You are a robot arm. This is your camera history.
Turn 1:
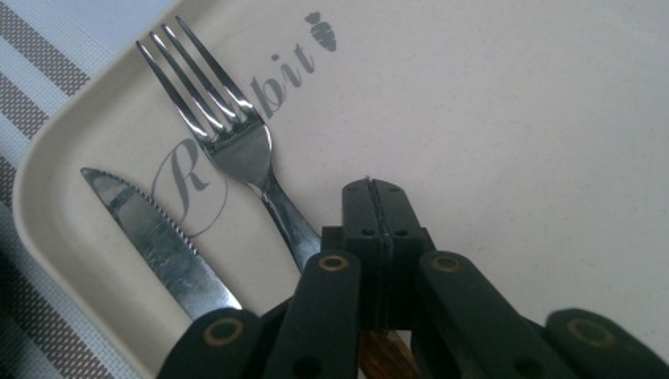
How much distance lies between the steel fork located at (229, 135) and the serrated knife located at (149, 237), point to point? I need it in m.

Approximately 0.045 m

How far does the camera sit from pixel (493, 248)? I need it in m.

Approximately 0.111 m

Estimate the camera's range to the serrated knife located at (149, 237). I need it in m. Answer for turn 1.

Approximately 0.117 m

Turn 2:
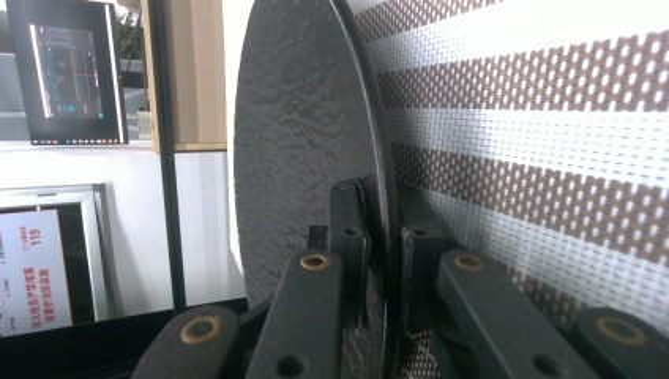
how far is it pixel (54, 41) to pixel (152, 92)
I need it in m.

Approximately 0.741 m

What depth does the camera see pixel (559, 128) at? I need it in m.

Approximately 0.062 m

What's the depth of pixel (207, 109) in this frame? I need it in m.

Approximately 1.363 m

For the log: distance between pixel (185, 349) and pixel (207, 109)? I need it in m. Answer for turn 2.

Approximately 1.440 m

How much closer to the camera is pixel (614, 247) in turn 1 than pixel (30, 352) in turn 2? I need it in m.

0.976 m

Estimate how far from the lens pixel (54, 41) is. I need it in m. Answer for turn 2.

Approximately 1.402 m

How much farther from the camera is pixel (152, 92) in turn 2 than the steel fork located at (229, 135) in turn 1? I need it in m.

0.940 m

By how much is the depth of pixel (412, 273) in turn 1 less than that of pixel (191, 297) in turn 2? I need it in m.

1.393 m

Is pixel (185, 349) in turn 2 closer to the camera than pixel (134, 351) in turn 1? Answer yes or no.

Yes

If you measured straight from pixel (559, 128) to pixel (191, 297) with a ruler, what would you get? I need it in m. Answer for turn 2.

Approximately 1.625 m

